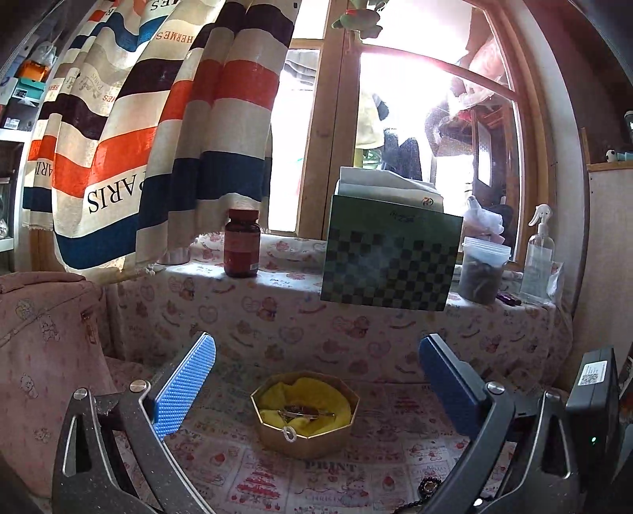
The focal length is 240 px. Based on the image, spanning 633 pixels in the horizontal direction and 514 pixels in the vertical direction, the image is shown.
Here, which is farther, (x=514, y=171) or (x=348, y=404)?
(x=514, y=171)

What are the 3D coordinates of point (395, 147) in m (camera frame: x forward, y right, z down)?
(0.785, 0.296, -0.427)

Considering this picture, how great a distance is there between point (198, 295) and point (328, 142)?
377 millimetres

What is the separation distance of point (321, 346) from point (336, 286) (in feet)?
0.351

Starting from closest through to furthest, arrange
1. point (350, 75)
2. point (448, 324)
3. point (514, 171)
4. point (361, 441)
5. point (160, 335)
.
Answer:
point (361, 441) → point (448, 324) → point (160, 335) → point (350, 75) → point (514, 171)

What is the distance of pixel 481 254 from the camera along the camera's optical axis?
33.9 cm

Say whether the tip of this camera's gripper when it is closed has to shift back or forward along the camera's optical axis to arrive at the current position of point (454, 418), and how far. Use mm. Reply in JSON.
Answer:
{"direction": "back", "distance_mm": 67}

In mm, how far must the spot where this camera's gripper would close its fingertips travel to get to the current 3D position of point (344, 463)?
190

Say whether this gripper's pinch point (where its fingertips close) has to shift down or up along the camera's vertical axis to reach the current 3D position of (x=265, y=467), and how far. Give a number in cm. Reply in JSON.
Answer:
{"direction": "down", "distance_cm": 16.8}

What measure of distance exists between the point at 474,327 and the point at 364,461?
0.895ft

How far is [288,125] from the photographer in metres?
0.483

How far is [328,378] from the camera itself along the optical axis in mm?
300

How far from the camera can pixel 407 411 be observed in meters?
0.285

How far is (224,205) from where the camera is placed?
1.065 feet

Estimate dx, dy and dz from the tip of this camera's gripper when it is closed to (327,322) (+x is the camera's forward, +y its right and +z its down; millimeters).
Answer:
(208, 18, 48)

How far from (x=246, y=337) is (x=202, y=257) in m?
0.191

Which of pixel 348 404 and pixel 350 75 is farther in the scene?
pixel 350 75

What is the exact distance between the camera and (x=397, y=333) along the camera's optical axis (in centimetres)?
33.8

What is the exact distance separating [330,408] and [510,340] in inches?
14.07

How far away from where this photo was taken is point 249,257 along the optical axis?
0.355 metres

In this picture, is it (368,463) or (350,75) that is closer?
(368,463)

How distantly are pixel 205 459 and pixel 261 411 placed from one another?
0.290 feet

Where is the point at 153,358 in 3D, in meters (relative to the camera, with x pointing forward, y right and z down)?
(0.369, -0.313, 0.182)

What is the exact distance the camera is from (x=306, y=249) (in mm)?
441

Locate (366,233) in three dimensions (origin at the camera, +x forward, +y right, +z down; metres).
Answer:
(0.285, 0.062, -0.037)

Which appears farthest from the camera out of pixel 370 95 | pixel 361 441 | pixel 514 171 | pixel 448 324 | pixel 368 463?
pixel 514 171

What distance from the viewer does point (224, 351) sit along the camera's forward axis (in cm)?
36.1
